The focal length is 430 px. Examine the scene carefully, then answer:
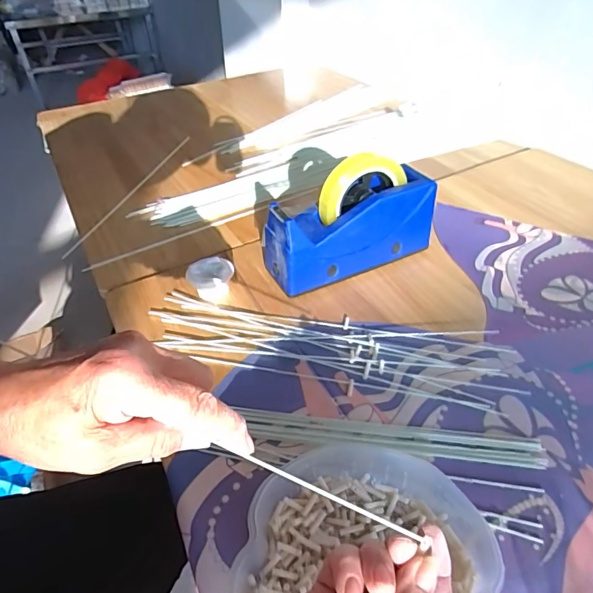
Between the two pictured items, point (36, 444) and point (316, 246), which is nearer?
point (36, 444)

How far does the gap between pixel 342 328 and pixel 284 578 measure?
0.807 feet

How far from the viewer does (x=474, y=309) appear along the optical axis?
0.48 m

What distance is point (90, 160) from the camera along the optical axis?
0.81m

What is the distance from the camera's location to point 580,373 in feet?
1.37

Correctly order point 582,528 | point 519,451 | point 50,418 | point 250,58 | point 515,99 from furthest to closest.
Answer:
point 250,58, point 515,99, point 519,451, point 582,528, point 50,418

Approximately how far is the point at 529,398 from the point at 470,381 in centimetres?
5.1

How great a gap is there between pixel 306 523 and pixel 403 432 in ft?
0.38

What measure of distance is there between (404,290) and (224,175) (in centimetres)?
40.0

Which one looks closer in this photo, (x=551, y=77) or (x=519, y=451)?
(x=519, y=451)

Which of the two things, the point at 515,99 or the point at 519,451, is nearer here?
the point at 519,451

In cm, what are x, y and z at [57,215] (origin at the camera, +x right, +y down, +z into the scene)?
(-88.1, -30.0, 160.2)

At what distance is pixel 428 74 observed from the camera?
0.93 m

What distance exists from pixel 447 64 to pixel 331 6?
46.9cm

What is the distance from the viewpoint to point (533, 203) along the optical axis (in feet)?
2.15

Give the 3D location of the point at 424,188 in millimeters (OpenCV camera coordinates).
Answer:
(148, -125, 502)

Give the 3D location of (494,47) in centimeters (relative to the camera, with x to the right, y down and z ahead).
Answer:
(37.2, -46.9, 81.9)

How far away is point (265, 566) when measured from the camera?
0.28 meters

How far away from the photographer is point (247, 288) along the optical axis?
526 millimetres

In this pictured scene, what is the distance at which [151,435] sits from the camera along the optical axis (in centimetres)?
22.7

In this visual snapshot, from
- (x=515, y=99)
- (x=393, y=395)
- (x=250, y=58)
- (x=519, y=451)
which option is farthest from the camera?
(x=250, y=58)

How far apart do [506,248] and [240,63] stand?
51.06 inches

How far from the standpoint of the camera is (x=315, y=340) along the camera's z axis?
1.480 ft
